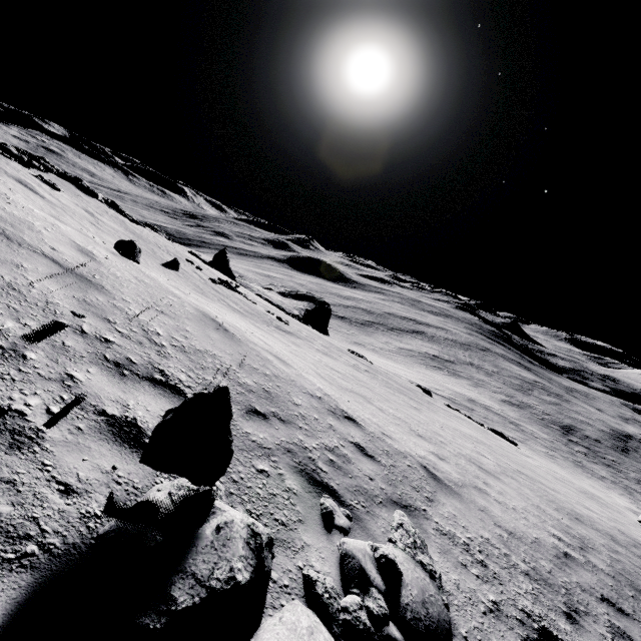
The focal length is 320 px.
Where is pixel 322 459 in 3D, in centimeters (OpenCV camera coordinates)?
(2, 209, 483)

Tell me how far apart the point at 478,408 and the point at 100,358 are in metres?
36.8

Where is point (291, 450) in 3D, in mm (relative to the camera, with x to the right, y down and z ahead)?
(-403, 1832, 4527)

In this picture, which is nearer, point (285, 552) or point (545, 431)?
point (285, 552)

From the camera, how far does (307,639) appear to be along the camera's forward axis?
232cm

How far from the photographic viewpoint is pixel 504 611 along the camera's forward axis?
4223 millimetres

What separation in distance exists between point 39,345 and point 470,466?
10.9m

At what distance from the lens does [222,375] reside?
5.12 meters

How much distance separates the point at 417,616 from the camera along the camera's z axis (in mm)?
3160

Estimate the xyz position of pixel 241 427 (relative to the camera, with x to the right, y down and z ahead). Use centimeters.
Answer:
(-104, 141, 425)

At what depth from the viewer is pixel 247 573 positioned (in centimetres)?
229

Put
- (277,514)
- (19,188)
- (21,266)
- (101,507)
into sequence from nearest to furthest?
1. (101,507)
2. (277,514)
3. (21,266)
4. (19,188)

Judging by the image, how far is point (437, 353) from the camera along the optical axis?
68.1 meters

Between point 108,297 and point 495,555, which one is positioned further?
point 495,555

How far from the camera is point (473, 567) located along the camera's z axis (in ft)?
15.6

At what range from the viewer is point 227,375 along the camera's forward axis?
17.1 ft

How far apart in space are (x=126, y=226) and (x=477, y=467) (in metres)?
18.2

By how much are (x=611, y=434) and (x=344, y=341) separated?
44.6 meters

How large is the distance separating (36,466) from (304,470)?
9.64 feet

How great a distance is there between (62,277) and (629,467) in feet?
189

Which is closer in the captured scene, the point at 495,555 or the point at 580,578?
the point at 495,555

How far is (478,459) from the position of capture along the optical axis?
37.2 ft

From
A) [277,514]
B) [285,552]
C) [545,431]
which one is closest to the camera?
[285,552]
